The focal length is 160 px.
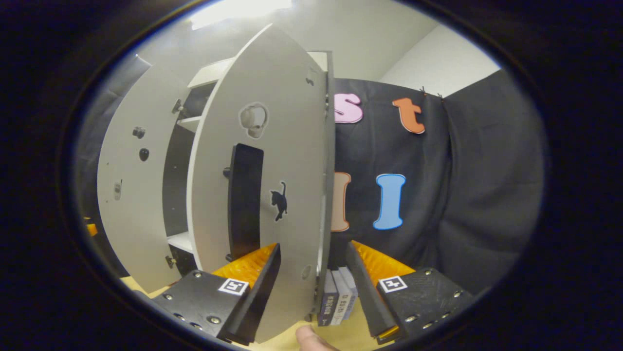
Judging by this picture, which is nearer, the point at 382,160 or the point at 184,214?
the point at 184,214

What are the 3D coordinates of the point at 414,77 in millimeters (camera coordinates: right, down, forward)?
(983, -1099, 932)

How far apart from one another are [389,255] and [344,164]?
23.54 inches

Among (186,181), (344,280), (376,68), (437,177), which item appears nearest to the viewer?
(344,280)

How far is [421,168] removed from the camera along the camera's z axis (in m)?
0.669

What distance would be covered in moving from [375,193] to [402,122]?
474mm

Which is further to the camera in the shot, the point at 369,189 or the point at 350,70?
the point at 350,70

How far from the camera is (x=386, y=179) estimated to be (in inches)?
27.21

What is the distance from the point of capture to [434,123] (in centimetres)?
66.9

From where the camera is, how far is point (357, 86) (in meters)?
0.764

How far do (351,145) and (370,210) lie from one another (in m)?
0.373

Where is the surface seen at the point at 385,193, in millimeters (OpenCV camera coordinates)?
(353, 76, 687)

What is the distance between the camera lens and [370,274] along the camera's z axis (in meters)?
0.084

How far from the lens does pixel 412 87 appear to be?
1.008 metres

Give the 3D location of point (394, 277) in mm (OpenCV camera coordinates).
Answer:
(50, 67, 67)

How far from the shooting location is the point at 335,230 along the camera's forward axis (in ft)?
2.313

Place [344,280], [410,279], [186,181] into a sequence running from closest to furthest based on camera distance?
[410,279]
[344,280]
[186,181]

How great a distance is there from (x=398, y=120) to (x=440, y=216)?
2.181 ft

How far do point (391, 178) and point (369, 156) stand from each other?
6.48 inches

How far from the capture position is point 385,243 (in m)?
0.670

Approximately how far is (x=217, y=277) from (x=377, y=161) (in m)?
0.764

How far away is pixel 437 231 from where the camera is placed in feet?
2.117

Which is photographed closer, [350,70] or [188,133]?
[188,133]
